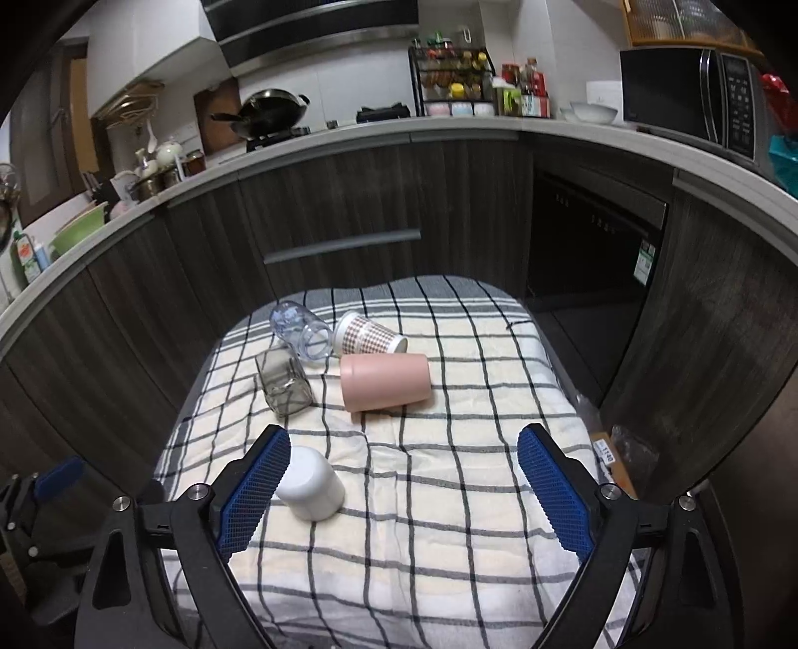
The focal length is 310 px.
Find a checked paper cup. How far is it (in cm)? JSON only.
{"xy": [369, 340], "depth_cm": 42.2}
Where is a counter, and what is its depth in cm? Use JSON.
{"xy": [449, 130], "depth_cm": 78.5}
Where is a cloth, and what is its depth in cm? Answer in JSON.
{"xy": [424, 499], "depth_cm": 29.0}
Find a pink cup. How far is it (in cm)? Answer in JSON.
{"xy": [385, 382], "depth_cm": 35.8}
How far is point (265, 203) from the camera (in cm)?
89.9
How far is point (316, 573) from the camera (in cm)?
23.0
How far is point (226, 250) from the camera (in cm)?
99.2
